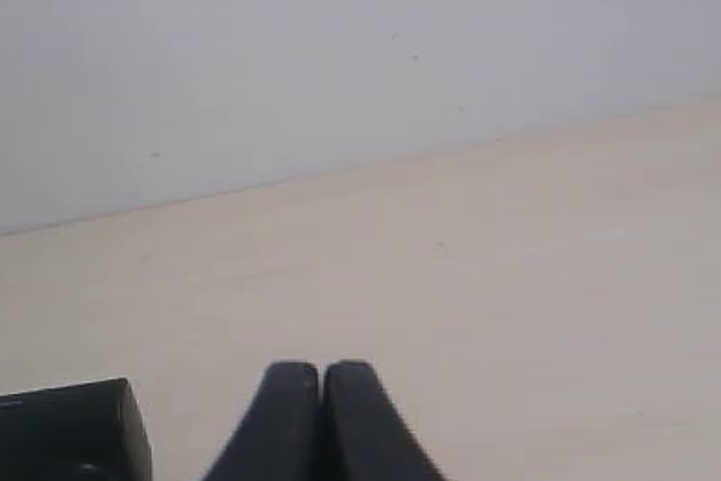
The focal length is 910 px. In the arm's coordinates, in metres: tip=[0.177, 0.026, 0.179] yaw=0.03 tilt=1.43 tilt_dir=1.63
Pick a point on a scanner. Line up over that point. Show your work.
Scanner: at (30, 459)
Spot straight below the gripper: below the image
Offset right in the image ≈ -0.160 m
Offset up in the image ≈ 0.198 m
Image right, in the arm's axes = (cos(yaw), sin(yaw)) = (cos(0.03), sin(0.03)) = (1.000, 0.030)
Image up, in the arm's axes = (-sin(yaw), cos(yaw)) = (-0.030, 1.000)
Move = offset right × image right + offset up × image up = -0.160 × (1.000, 0.030) + 0.198 × (-0.030, 1.000) = (-0.166, 0.193) m
Target = tip + move = (0.177, 0.026) + (-0.166, 0.193) = (0.011, 0.219) m
Length of the move = √((-0.166)² + 0.193²) = 0.255 m
Lined up to begin with (within 0.02 m)? 0.255 ≥ 0.02, so no
